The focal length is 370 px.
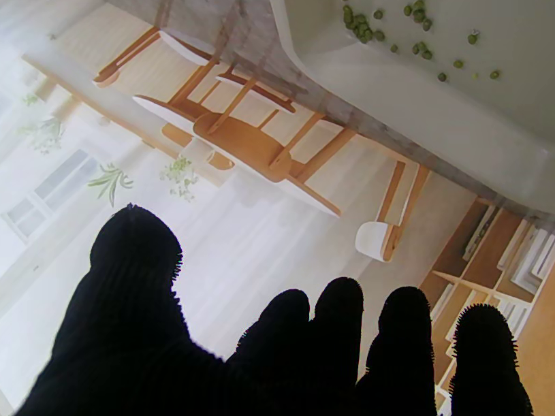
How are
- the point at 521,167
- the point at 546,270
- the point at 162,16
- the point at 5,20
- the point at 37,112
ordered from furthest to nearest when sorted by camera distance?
the point at 5,20 > the point at 37,112 > the point at 162,16 > the point at 546,270 > the point at 521,167

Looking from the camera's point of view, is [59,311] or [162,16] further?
[162,16]

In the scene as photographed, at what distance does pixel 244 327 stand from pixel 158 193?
23.1 cm

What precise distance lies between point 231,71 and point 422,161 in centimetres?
33.9

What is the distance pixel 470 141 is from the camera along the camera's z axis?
266 mm

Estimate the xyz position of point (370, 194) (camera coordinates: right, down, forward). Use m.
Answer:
(0.122, -0.018, 0.480)

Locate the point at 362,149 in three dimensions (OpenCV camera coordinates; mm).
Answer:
(119, -81, 511)

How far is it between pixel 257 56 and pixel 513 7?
0.36 m

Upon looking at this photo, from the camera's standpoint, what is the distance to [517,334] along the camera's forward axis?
14.62 inches

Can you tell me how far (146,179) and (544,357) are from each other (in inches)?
21.30

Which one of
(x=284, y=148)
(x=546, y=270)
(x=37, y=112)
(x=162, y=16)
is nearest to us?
(x=546, y=270)

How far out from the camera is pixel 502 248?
417mm

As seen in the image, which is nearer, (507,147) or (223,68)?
(507,147)

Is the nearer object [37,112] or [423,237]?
[423,237]

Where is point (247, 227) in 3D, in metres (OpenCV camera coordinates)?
(-0.038, 0.026, 0.488)

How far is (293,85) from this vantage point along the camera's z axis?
50.6 cm

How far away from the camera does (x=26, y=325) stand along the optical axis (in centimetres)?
49.5

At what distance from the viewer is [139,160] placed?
575 millimetres

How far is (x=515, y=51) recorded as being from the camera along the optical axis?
0.19 m

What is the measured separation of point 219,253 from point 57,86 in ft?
1.52

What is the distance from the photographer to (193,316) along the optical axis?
1.486 feet

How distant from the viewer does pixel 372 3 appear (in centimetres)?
23.3

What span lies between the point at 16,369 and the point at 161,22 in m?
0.54
